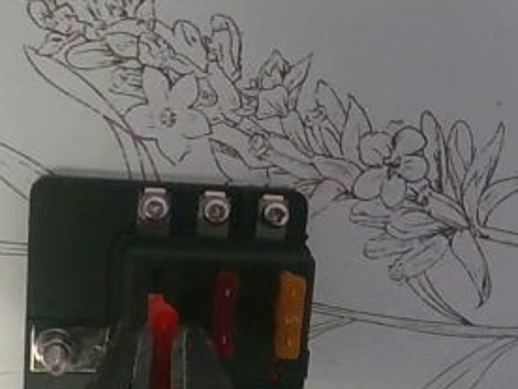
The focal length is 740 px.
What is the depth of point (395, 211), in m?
0.20
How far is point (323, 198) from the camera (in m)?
0.20
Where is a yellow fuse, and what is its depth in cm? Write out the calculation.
Pixel: (289, 301)
Edge pixels: (286, 358), (293, 274)
Span in the image = √((293 − 286)² + (358 − 274)²) = 84 px
True span ≈ 2.0 cm
Distance = focal length × true span / span in the image = 740 × 2.0 / 84 = 17.6 cm
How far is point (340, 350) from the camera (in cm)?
20.3
